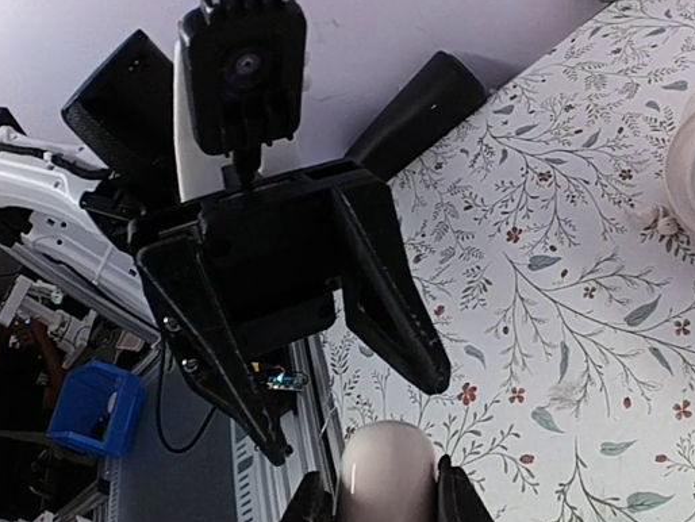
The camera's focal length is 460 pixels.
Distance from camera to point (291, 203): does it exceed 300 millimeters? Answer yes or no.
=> No.
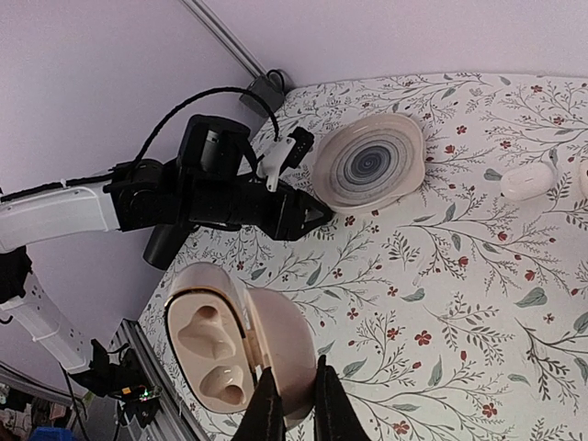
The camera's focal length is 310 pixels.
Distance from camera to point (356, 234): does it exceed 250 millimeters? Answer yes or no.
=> Yes.
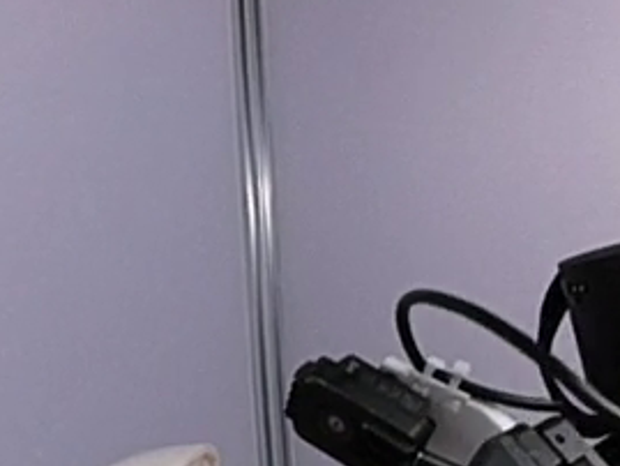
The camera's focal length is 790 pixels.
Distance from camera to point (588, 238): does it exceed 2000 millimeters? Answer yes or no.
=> No.
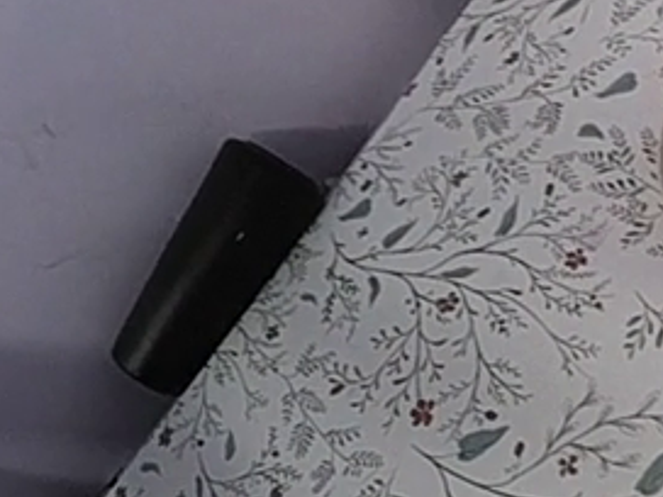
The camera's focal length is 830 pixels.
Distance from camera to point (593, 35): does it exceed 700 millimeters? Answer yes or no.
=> No.
